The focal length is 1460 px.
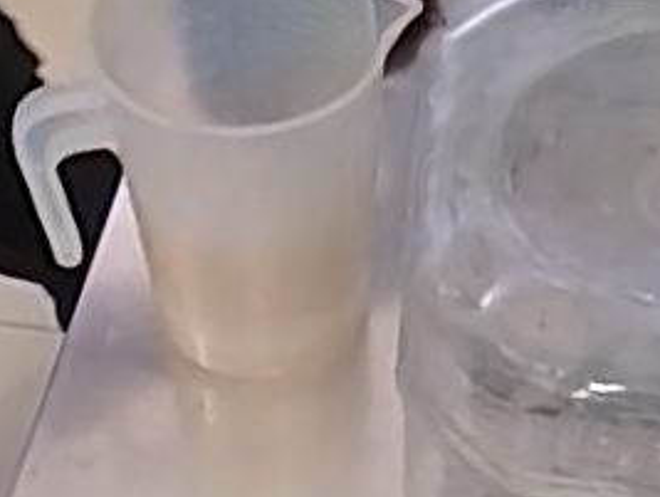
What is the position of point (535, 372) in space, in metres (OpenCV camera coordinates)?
(0.057, 0.034, 0.399)

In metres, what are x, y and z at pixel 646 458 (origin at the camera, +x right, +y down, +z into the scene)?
(0.090, 0.060, 0.411)

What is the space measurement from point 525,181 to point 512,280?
4.5 cm

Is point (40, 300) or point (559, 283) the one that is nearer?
point (559, 283)

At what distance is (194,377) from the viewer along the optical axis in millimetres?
774

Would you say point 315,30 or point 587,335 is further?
point 315,30

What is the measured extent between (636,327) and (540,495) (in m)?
0.066

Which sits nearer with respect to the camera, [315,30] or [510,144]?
[510,144]

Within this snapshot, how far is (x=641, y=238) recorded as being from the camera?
433 millimetres

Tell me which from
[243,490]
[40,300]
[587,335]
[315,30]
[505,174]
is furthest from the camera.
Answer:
[40,300]

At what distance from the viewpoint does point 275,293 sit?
28.39 inches

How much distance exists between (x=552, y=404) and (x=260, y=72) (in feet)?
1.181

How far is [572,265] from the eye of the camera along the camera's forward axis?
418 mm

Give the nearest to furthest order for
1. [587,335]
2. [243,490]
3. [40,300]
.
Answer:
[587,335] < [243,490] < [40,300]

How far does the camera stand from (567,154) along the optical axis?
45.1cm

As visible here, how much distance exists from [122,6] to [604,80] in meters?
0.285

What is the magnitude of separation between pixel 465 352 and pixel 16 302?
1240 mm

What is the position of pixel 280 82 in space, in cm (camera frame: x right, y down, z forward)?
(-2.4, -8.2, 72.6)

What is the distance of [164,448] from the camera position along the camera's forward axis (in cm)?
86.6

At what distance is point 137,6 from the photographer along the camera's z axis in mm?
679

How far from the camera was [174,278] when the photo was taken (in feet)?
2.316

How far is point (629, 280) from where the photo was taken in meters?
0.412

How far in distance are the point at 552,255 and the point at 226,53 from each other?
0.337 m
